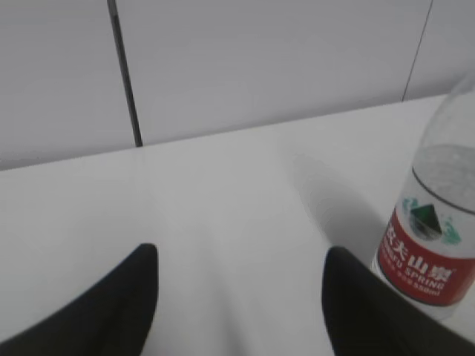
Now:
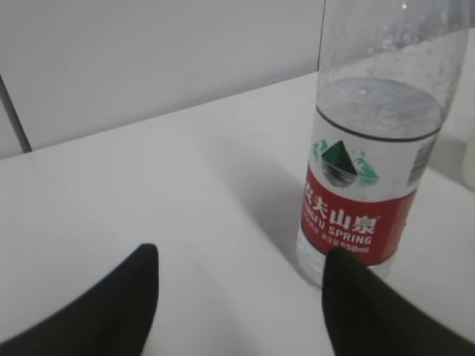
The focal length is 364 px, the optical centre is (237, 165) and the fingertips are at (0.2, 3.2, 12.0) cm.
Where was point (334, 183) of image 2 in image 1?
[418, 235]
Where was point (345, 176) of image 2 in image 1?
[430, 232]
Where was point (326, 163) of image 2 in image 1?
[414, 218]
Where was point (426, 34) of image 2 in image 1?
out of view
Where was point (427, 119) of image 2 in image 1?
out of view
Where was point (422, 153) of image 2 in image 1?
out of view
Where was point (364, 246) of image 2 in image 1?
[435, 290]
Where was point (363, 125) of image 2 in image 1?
[456, 197]
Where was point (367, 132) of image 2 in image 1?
[460, 204]
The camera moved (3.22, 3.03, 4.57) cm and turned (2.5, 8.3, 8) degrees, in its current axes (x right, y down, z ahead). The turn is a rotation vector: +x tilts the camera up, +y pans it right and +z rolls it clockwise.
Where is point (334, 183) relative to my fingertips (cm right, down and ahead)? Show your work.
Same point in image 1: (418, 235)
Lens distortion: small
Corrected for the turn = (418, 235) rotated by (-2.5, -8.3, -8) degrees = (366, 226)
Shift in y = 226 - 183 = 43 px
Pixels from centre = 226 - 165 = 61 px
Depth = (focal length * move down - pixels from centre * move ahead) / shift = (364 * 3.03 - 61 * 4.57) / 43 = (1102.92 - 278.77) / 43 = 824.15 / 43 = 19.2 cm
Right of the camera = (x - centre x) * depth / focal length = (334 - 237) * 19.2 / 364 = 5.1 cm
Down from the camera = (y - centre y) * depth / focal length = (183 - 165) * 19.2 / 364 = 0.9 cm
From the fingertips = (right, down, depth) - fingertips = (5.1, 0.9, 19.2) - (0.2, 3.2, 12.0) = (4.9, -2.3, 7.2) cm
Between the fingers? no
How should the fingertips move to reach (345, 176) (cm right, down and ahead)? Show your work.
Same point in image 1: (430, 232)
Lens distortion: small
Corrected for the turn = (430, 232) rotated by (-2.5, -8.3, -8) degrees = (376, 221)
Shift in y = 221 - 176 = 45 px
Pixels from centre = 221 - 165 = 56 px
Depth = (focal length * move down - pixels from centre * move ahead) / shift = (364 * 3.03 - 56 * 4.57) / 45 = (1102.92 - 255.92) / 45 = 847 / 45 = 18.8 cm
Right of the camera = (x - centre x) * depth / focal length = (345 - 237) * 18.8 / 364 = 5.6 cm
Down from the camera = (y - centre y) * depth / focal length = (176 - 165) * 18.8 / 364 = 0.6 cm
From the fingertips = (right, down, depth) - fingertips = (5.6, 0.6, 18.8) - (0.2, 3.2, 12.0) = (5.4, -2.6, 6.8) cm
Between the fingers? no
